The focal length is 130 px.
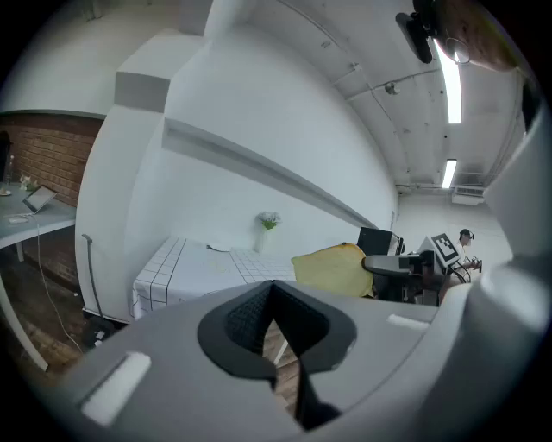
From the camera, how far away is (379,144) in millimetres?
2231

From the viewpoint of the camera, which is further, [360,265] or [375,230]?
[375,230]

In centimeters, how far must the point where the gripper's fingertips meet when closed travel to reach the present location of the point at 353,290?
15.6

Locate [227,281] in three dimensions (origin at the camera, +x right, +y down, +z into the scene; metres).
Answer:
(-0.197, 0.254, 0.480)

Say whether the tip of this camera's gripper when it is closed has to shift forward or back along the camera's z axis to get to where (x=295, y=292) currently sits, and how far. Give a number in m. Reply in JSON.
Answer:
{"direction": "back", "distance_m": 0.023}

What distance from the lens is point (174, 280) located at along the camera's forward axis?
0.350m

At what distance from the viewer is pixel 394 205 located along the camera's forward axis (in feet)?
11.235

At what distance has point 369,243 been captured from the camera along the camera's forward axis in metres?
1.193

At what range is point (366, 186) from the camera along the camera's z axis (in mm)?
1880

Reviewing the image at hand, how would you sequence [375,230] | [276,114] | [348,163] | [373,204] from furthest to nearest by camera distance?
1. [373,204]
2. [348,163]
3. [375,230]
4. [276,114]

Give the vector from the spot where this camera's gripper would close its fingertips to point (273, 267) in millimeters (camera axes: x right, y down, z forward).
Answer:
(-23, 267, 726)

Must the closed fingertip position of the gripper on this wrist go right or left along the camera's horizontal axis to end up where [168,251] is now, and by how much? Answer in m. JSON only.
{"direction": "left", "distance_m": 0.537}

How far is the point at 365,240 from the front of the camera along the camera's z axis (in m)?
1.239

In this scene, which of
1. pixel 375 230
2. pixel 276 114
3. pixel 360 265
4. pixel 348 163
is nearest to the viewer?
pixel 360 265

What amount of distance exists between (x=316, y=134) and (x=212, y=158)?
1009 mm

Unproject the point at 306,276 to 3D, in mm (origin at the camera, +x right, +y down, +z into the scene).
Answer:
(55, 103, 219)

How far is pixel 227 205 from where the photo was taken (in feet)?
3.088

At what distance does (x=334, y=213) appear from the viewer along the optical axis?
1643 millimetres

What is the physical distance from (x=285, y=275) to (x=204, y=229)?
0.648m

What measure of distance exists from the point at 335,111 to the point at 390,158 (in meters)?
2.429

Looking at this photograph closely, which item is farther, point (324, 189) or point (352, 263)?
point (324, 189)

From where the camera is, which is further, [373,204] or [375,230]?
[373,204]

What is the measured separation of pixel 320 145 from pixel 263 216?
933 millimetres

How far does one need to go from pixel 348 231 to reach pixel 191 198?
6.841 ft

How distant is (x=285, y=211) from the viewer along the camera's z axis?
122.5cm

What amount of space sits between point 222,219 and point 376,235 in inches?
58.19

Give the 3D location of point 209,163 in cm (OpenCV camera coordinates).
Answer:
(-47.7, -39.8, 82.9)
